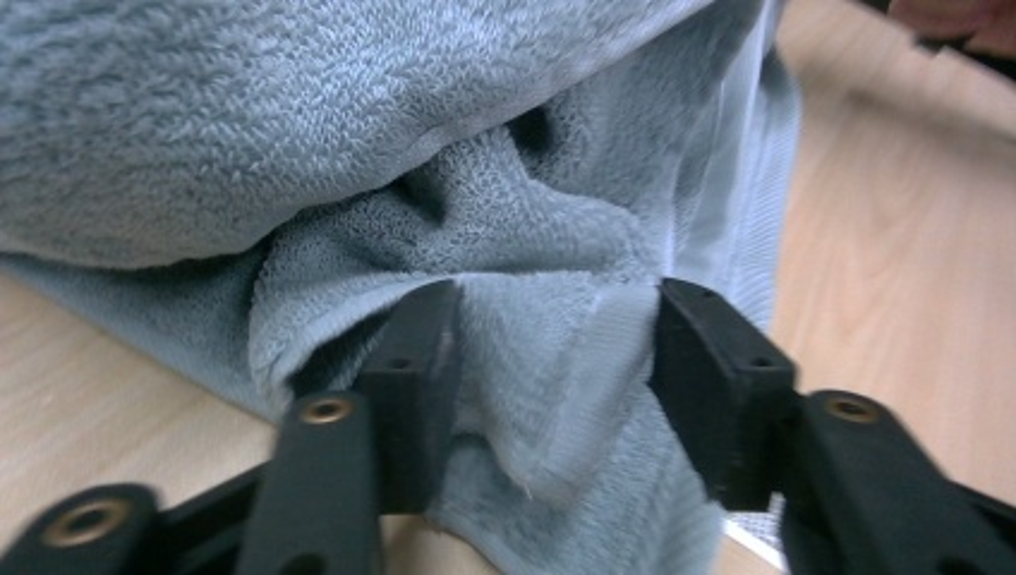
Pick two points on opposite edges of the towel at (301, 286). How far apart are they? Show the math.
Real size ≈ 22.2 cm
Edge pixels: (34, 286), (772, 286)
Size in pixels = 772 - 34 = 738 px
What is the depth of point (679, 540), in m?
0.10
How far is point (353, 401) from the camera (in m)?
0.07
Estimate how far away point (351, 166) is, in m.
0.09
